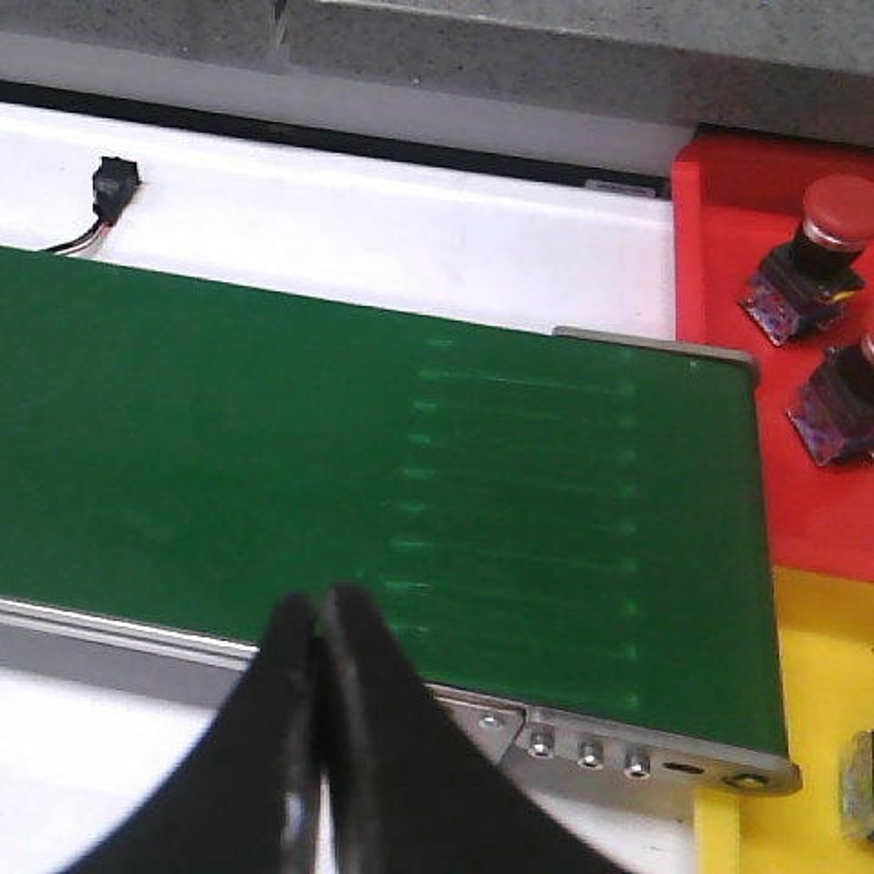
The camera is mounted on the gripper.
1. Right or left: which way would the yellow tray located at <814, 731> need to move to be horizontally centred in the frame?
Left
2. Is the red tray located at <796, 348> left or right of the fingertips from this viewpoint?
Right
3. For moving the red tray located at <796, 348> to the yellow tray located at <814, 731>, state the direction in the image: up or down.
Down
